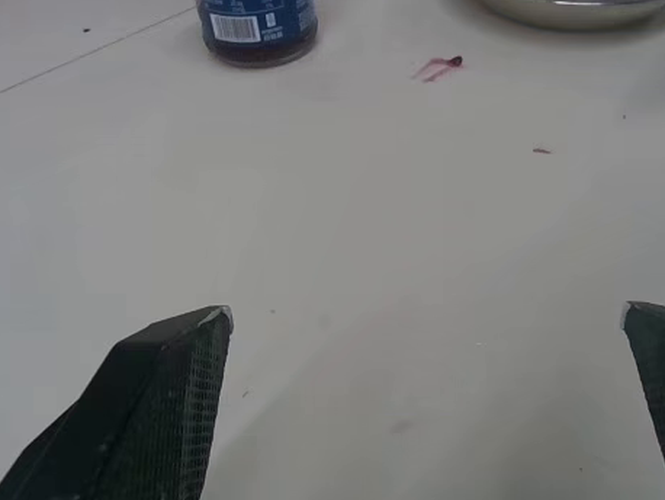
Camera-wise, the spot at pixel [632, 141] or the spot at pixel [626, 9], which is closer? spot at pixel [632, 141]
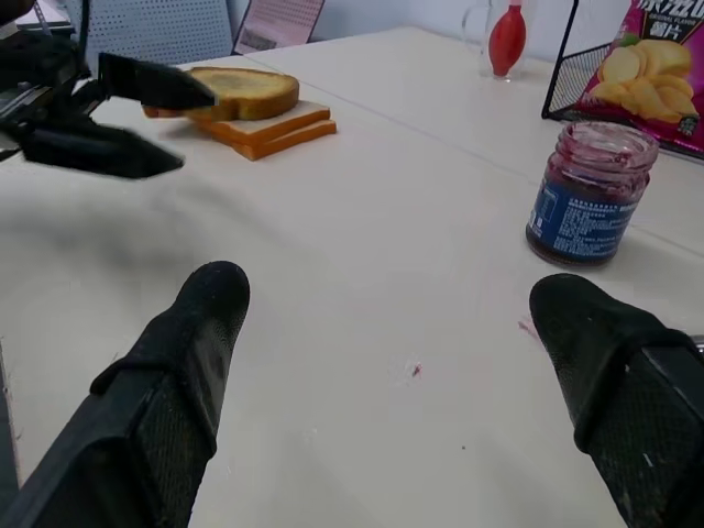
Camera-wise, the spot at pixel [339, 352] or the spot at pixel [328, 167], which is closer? spot at pixel [339, 352]
